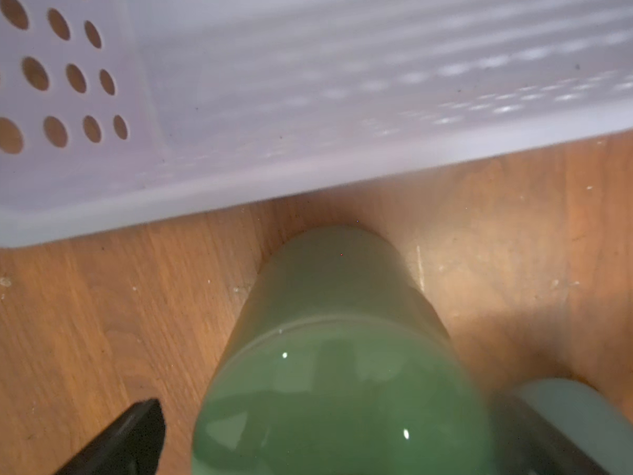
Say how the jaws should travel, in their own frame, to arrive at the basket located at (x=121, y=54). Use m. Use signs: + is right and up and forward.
(-0.08, 0.08, 0.09)
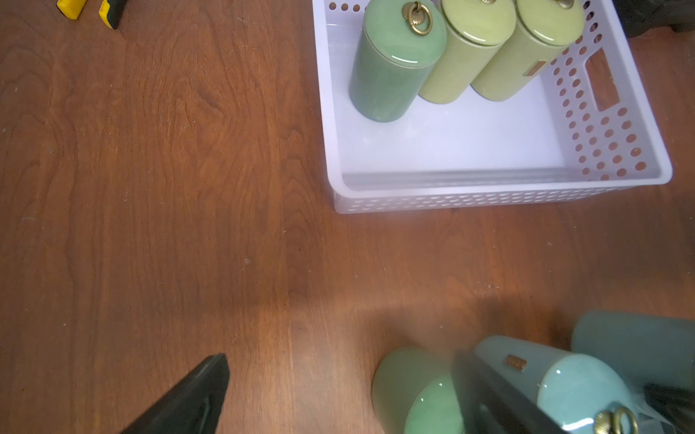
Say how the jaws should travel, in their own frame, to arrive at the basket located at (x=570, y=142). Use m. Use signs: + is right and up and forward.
(0.30, 0.03, 0.27)
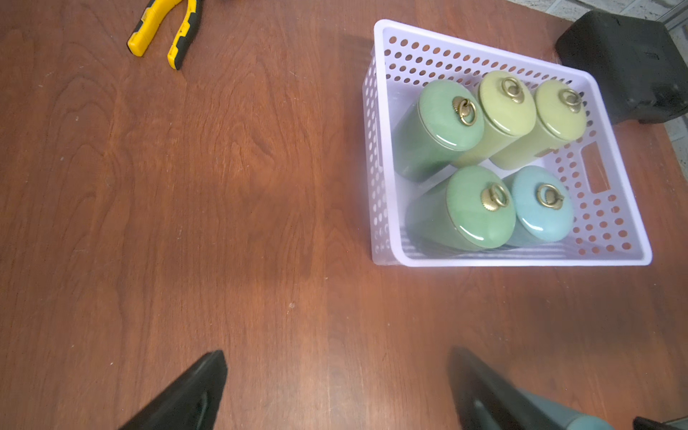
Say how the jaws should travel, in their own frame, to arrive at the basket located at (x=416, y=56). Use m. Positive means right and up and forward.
(0.10, 0.12, 0.30)
